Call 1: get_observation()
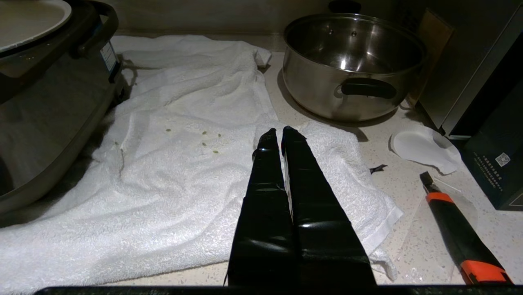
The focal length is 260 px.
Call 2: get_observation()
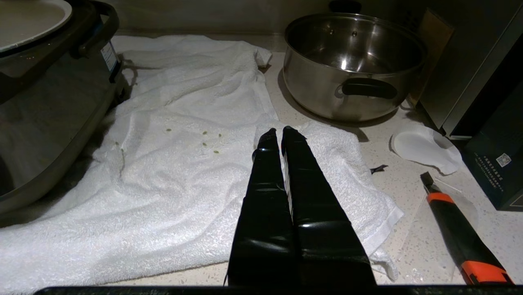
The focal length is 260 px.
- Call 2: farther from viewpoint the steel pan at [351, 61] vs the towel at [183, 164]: steel pan
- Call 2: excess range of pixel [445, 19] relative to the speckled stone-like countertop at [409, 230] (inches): 3.6
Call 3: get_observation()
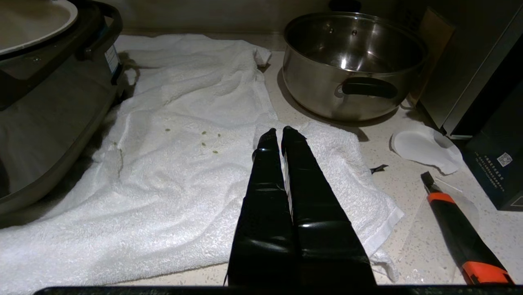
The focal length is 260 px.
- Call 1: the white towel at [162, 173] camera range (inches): 14.9
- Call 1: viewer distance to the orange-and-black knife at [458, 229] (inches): 13.1
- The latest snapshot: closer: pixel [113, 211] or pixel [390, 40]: pixel [113, 211]
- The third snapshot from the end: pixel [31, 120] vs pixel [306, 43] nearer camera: pixel [31, 120]
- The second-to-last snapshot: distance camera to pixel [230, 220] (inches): 12.7
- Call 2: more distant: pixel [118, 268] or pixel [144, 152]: pixel [144, 152]
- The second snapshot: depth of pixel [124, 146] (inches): 16.1
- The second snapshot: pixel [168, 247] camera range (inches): 12.0
